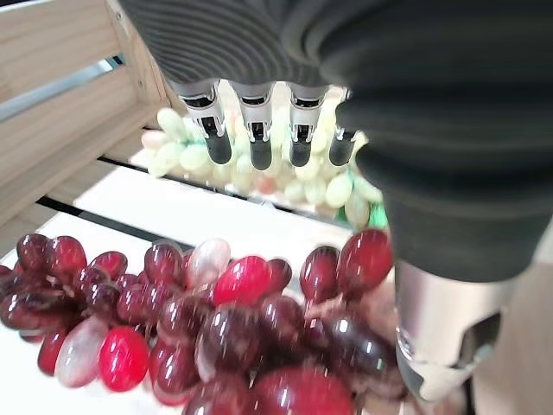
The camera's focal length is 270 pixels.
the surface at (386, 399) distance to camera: 0.10 m
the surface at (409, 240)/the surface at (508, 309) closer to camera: The surface at (409, 240)
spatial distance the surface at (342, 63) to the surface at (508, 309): 0.14 m
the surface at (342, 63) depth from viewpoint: 0.05 m
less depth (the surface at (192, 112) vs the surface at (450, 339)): The surface at (450, 339)
